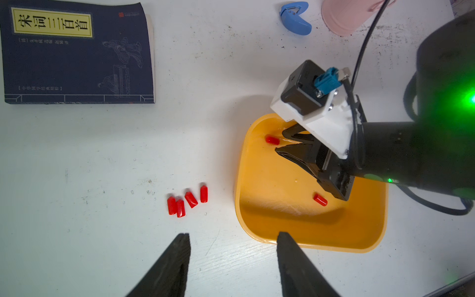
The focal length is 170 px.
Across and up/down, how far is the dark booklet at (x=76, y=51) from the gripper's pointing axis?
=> 8.8 inches to the left / 3.7 inches up
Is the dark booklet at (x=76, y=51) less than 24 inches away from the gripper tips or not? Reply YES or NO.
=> YES
